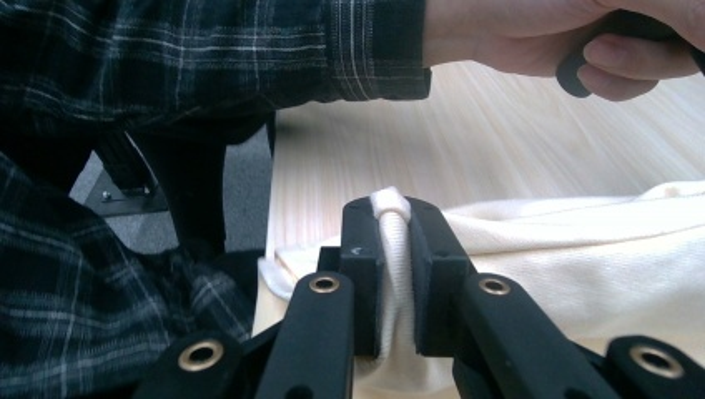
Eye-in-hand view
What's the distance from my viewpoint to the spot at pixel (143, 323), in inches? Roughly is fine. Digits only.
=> 9
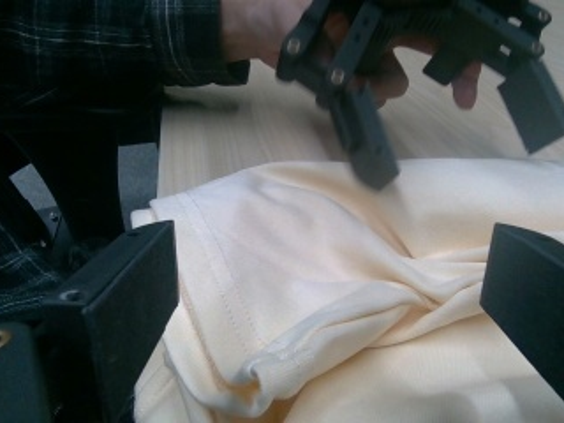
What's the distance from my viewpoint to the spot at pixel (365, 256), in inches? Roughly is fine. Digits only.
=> 6
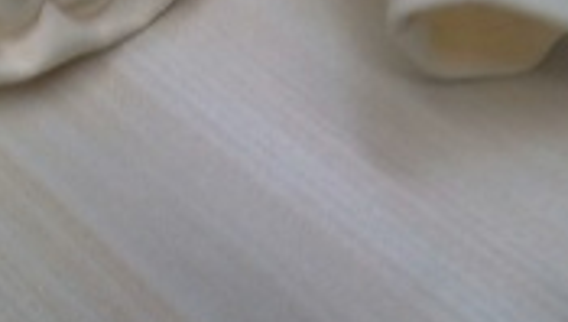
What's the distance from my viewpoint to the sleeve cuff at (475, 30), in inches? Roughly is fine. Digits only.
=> 5
